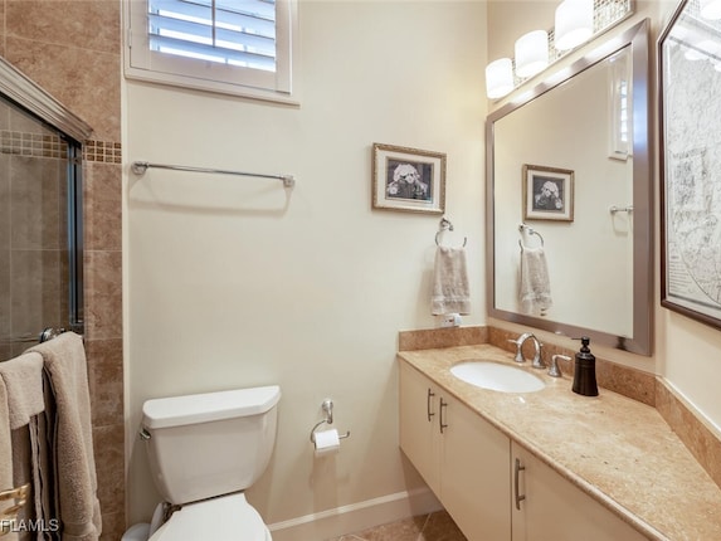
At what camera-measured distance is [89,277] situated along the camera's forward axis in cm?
130

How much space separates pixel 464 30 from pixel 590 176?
116 cm

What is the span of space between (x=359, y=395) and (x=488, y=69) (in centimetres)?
180

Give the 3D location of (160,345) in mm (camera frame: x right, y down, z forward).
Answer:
(-824, 310, 1392)

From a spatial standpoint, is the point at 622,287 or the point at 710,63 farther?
the point at 622,287

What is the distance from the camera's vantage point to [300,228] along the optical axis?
154 cm

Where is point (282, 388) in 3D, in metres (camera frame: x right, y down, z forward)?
(-0.36, 0.54, 1.53)

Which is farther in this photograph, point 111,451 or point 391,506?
point 391,506

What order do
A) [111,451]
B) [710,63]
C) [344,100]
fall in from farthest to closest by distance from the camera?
[344,100], [111,451], [710,63]

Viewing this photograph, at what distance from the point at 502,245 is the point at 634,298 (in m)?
0.70

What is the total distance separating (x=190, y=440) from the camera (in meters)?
1.25

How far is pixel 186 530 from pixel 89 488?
37 cm

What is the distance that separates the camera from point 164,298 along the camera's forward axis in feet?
4.57

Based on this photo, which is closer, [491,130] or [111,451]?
[111,451]

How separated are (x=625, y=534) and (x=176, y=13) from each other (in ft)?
7.20

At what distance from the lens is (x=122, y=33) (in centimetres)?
136

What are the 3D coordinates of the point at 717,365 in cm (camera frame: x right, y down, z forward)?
(82, 22, 72)

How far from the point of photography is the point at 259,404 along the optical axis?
133 cm

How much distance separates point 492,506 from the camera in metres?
0.98

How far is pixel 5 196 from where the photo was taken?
37.4 inches

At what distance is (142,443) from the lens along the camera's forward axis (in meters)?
1.39

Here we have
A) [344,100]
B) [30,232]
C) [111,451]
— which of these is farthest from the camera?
[344,100]

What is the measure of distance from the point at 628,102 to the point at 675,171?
364mm
